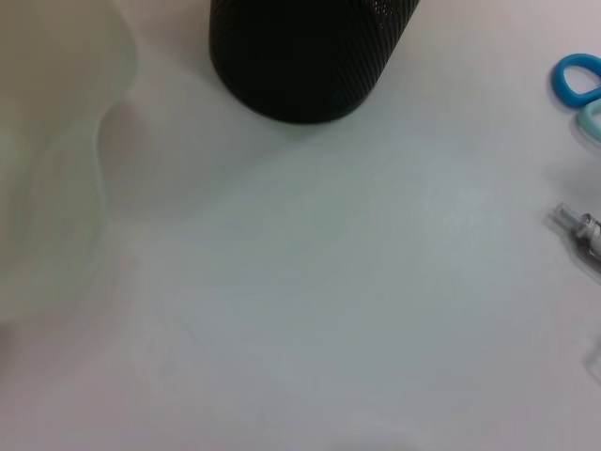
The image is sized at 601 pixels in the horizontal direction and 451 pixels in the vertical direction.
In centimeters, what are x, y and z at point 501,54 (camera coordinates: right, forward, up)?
(10.5, 29.1, 8.7)

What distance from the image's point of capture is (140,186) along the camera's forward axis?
230 millimetres

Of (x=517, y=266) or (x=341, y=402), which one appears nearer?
(x=341, y=402)

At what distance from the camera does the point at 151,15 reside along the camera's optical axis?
26.2 cm

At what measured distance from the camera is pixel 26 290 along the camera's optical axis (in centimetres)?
16.5

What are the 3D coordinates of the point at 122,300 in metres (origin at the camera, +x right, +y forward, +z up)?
(-0.063, 0.212, -0.027)

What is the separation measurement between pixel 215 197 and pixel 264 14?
7.3 cm

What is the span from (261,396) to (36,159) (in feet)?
0.396

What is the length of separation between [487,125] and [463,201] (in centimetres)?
4.5

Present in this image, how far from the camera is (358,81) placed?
240mm

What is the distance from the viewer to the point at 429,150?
0.261 m

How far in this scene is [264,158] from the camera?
24.5 cm

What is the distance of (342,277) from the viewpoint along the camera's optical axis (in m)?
0.230

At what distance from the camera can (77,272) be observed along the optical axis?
167 mm

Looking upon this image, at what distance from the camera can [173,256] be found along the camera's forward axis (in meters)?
0.222

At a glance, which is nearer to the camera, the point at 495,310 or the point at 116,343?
the point at 116,343

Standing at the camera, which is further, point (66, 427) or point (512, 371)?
point (512, 371)

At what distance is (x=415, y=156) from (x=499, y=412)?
0.112m

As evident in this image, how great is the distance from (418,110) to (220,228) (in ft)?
0.365

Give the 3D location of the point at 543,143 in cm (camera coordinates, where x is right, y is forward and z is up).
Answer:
(11.8, 27.4, 4.0)

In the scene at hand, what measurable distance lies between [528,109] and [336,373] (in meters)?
0.163
